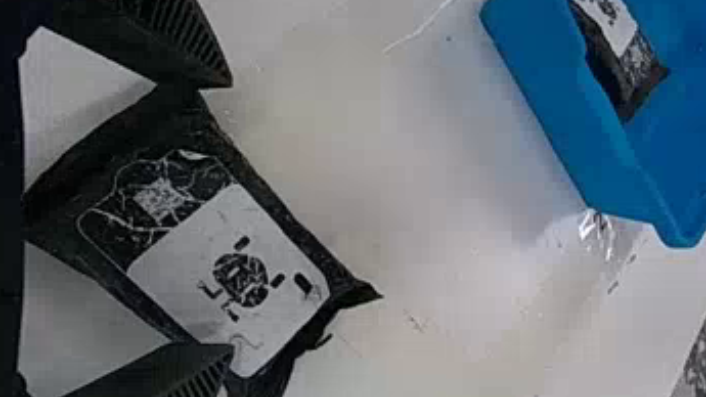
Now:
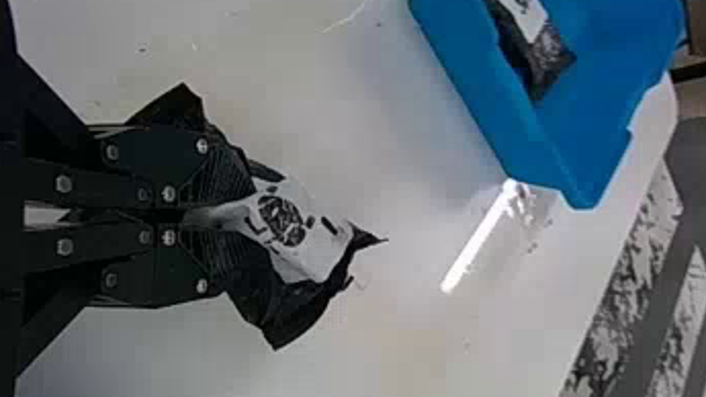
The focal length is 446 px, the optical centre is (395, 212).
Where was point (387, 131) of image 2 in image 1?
[454, 155]
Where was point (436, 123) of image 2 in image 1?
[509, 146]
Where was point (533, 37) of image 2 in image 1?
[621, 50]
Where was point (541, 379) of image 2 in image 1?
out of view
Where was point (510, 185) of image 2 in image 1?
[589, 215]
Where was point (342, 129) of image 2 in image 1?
[405, 153]
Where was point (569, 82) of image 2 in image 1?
[659, 101]
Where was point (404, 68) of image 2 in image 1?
[474, 86]
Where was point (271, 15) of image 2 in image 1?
[332, 29]
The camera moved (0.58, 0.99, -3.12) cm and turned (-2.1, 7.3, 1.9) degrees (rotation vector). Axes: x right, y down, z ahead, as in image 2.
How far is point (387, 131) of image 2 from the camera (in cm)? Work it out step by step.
Same point in image 1: (454, 155)
Lens distortion: small
Corrected for the turn = (454, 155) rotated by (2.1, -7.3, -1.9) degrees = (395, 138)
Parallax in x = 395 − 387 = 8 px, too small to triangulate
Depth ≈ 32.3 cm
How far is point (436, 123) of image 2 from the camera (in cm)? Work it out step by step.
Same point in image 1: (509, 146)
Lens distortion: small
Corrected for the turn = (509, 146) rotated by (2.1, -7.3, -1.9) degrees = (448, 128)
Parallax in x = 448 − 436 = 12 px
Pixels from centre = 448 − 395 = 53 px
Depth = (focal length × move right − pixels from centre × move ahead) / parallax = (446 × 0.58 − 53 × (-3.12)) / 12 = (258.68 − (-165.36)) / 12 = 424.04 / 12 = 35.3 cm
